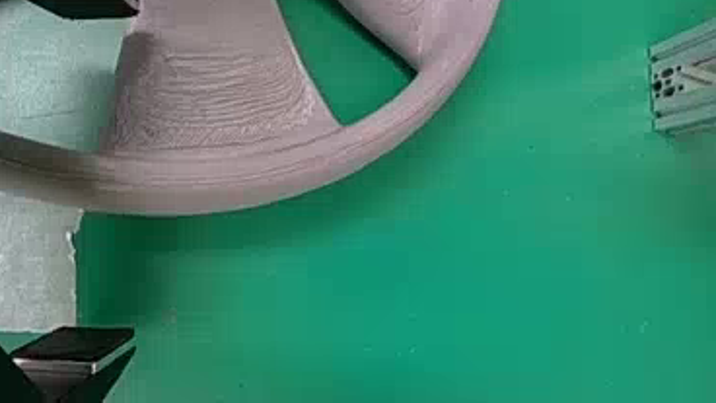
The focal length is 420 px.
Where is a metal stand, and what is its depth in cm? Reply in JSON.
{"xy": [703, 100], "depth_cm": 25.1}
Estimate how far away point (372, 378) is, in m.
0.18
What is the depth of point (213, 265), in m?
0.17
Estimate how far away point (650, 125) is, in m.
0.28
